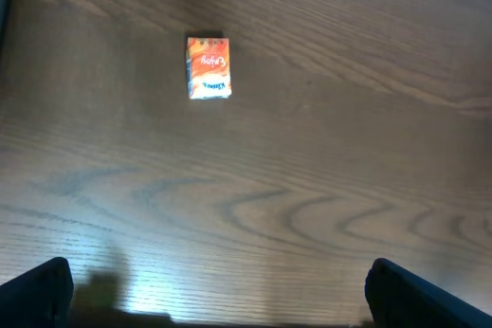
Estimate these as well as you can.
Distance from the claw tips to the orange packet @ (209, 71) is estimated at 332 mm.
